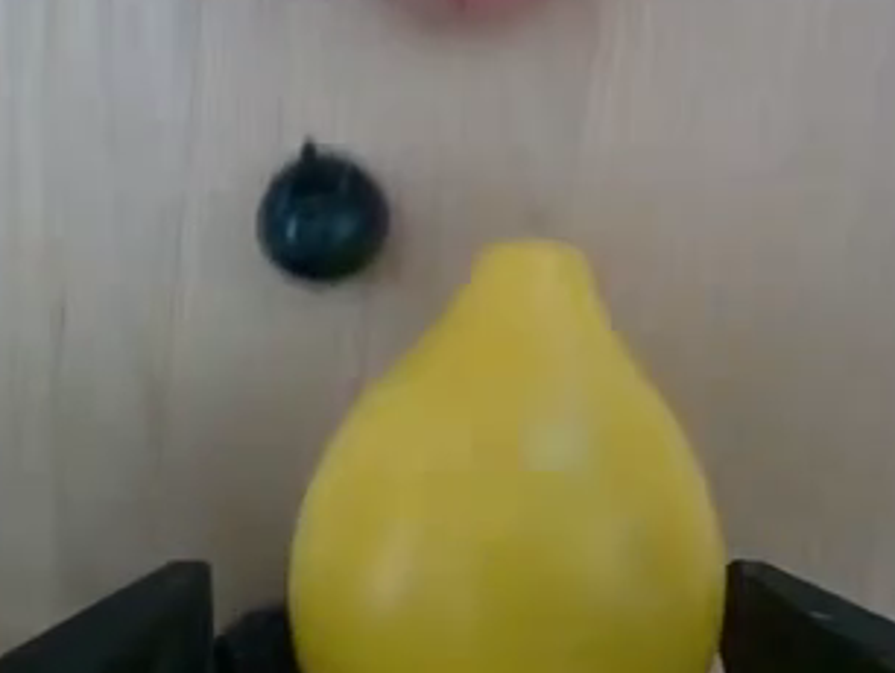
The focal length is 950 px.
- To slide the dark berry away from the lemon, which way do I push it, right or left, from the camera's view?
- Left.
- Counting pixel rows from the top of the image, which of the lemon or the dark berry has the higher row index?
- The lemon.
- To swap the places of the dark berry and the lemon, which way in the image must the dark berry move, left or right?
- Right.
